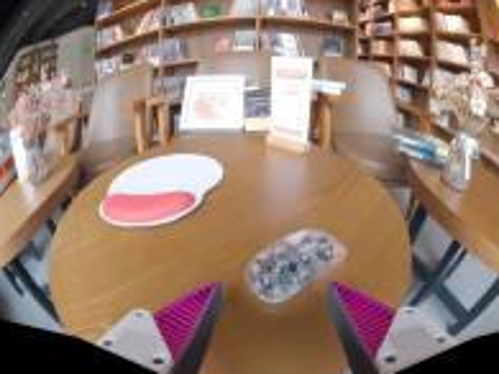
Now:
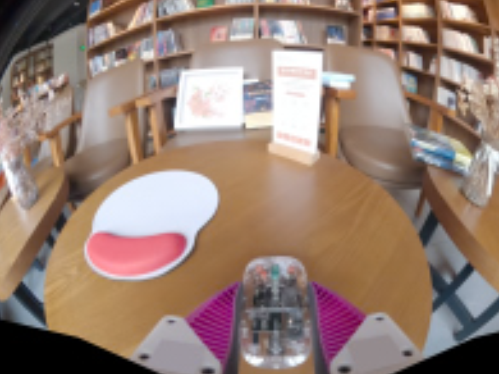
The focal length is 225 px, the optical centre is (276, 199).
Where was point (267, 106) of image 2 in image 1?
[266, 112]
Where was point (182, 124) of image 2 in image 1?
[187, 124]
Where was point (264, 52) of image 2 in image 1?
[265, 62]
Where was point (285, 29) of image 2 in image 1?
[285, 42]
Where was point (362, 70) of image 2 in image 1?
[354, 79]
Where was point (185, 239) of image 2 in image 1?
[194, 196]
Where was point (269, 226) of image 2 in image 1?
[266, 191]
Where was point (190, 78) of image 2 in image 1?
[195, 83]
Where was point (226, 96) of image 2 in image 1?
[228, 101]
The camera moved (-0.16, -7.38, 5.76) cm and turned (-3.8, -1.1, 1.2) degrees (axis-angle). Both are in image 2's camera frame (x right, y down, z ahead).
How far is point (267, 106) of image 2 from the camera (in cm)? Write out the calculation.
Same point in image 1: (266, 112)
Lens distortion: too large to triangulate
Estimated depth ≈ 89.5 cm
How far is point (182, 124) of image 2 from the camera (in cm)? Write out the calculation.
Same point in image 1: (187, 124)
Lens distortion: too large to triangulate
Estimated depth ≈ 87.2 cm
